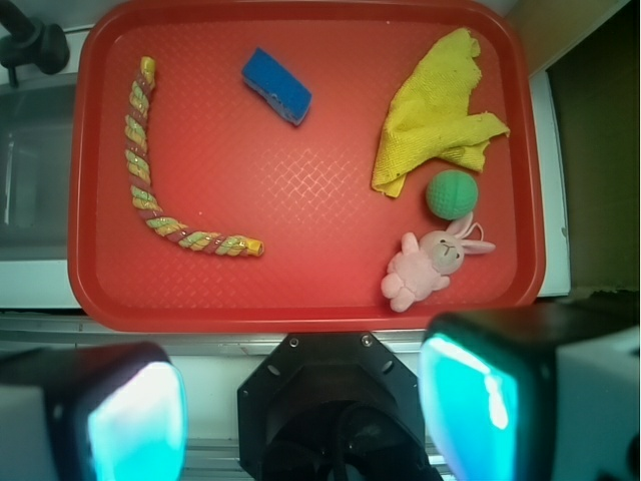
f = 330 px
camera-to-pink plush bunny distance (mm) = 278
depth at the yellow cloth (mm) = 296
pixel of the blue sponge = 275,85
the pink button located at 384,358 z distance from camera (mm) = Can't see any pink button.
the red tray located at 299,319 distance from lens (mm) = 279
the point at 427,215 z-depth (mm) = 298
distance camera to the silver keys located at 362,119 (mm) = Can't see any silver keys.
